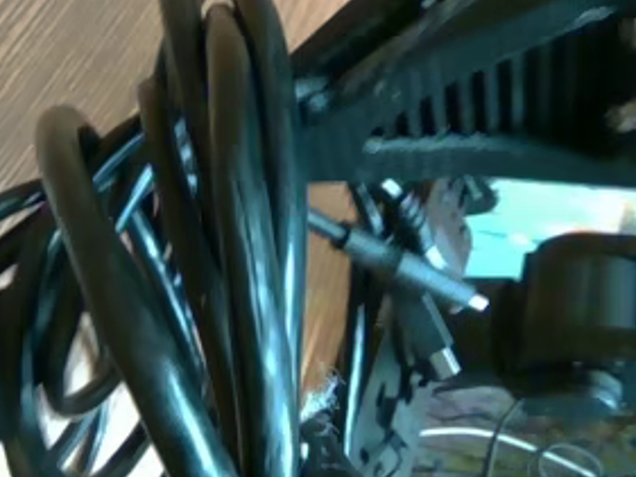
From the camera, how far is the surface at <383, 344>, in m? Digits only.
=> 0.415
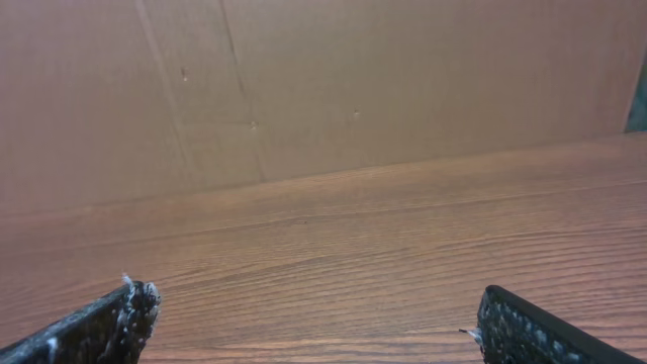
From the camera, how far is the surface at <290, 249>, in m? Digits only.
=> 0.436
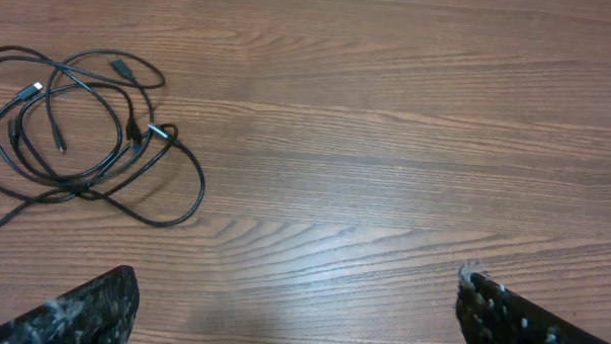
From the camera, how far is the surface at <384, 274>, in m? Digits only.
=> 0.372
